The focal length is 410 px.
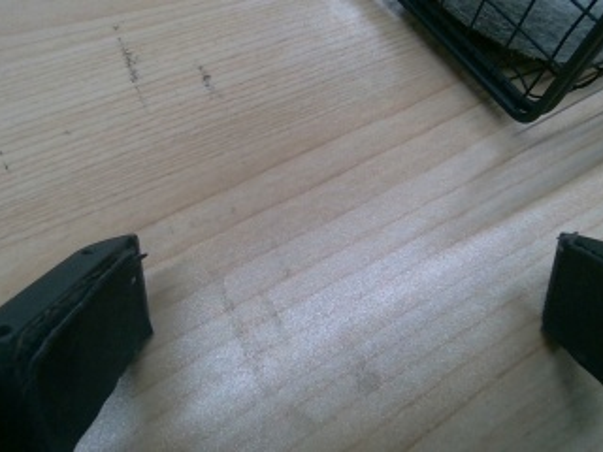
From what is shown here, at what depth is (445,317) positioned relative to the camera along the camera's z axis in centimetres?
9.8

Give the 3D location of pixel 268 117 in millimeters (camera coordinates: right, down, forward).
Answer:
(-10, -33, 126)

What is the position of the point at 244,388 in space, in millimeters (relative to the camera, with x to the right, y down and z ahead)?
(-13, 37, 92)

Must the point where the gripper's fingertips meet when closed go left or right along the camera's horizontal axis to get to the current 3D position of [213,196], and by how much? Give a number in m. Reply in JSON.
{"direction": "left", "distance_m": 0.034}

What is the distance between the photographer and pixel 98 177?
116 millimetres

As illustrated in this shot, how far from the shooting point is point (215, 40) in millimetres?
142

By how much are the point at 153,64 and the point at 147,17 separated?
0.025 m

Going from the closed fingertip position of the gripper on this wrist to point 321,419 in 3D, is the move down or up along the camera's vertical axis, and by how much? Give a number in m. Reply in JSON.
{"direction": "down", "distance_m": 0.035}

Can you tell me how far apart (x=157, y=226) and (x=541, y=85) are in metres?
0.125

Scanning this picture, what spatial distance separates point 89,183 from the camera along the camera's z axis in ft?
0.379

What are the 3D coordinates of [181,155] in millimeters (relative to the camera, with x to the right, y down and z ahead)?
(-35, -21, 120)

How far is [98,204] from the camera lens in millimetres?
113

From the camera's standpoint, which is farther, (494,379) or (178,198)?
(178,198)

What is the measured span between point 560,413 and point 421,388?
3.0cm

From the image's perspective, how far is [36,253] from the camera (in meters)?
0.106

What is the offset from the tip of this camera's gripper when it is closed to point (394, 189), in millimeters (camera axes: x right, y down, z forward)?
(16, -18, 1)

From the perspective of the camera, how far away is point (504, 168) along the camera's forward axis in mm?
117

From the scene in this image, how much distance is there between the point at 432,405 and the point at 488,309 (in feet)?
0.089

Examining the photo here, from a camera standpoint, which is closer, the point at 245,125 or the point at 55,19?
the point at 245,125

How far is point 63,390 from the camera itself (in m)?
0.061

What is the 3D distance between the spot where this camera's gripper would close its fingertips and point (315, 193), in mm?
18

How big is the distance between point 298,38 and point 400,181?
0.066 meters

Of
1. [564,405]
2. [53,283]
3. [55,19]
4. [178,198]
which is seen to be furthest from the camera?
[55,19]

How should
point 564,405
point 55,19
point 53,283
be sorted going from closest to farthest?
point 53,283, point 564,405, point 55,19

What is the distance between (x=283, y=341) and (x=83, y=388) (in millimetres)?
43

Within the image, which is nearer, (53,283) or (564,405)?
(53,283)

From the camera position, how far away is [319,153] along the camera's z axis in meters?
0.120
